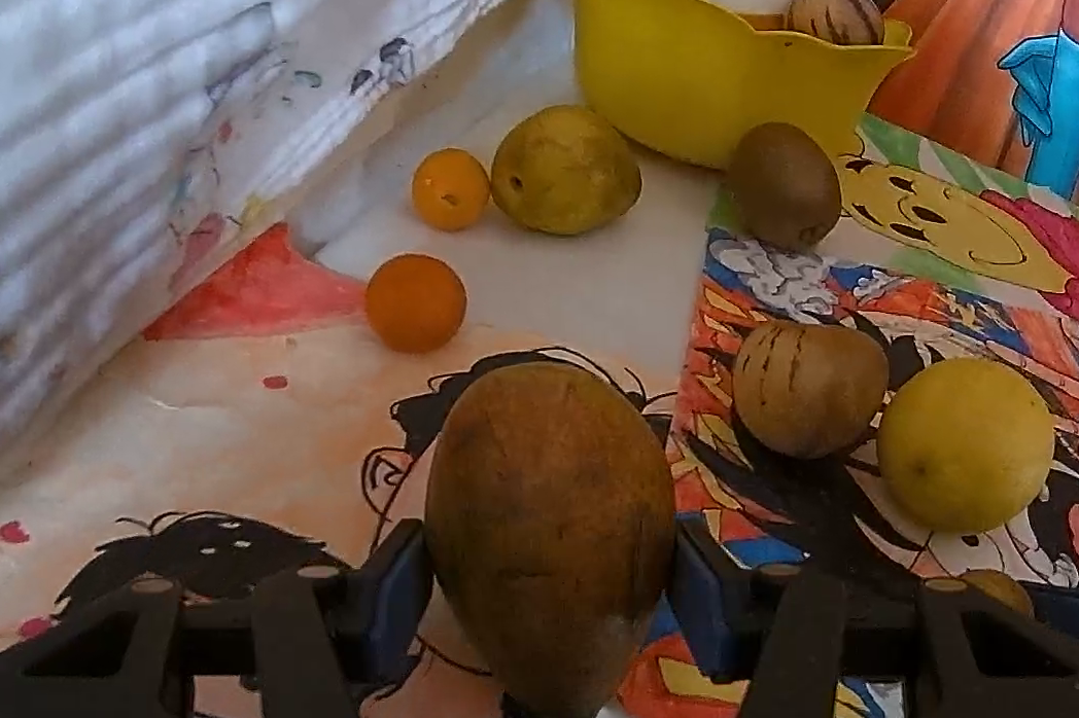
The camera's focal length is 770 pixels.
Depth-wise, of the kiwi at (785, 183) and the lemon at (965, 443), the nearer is the lemon.
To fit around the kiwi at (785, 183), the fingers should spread 5.8 cm.
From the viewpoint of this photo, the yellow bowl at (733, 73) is 33.8 cm away.
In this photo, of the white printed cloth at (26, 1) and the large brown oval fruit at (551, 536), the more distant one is the large brown oval fruit.
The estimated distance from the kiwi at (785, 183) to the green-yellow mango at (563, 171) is 10.2 cm.
